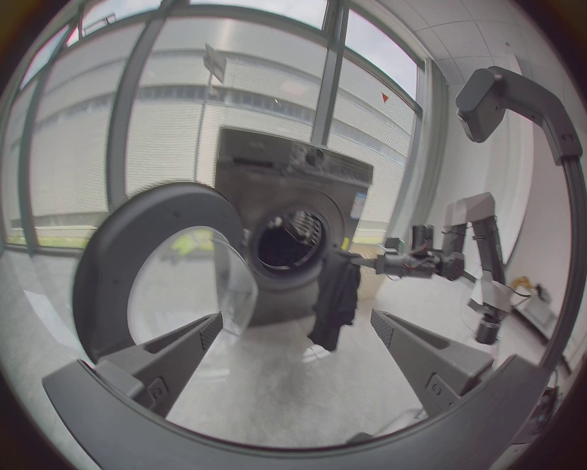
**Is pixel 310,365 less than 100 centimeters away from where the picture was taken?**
yes

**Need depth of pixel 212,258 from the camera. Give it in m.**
Roughly 0.315 meters from the viewpoint.

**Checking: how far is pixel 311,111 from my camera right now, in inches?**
It's roughly 42.4 inches from the lens.

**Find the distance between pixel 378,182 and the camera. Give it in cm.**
It's 162.8 centimeters away.

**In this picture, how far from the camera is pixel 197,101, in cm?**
I'd say 76.5 centimeters.

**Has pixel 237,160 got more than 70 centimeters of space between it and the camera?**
no

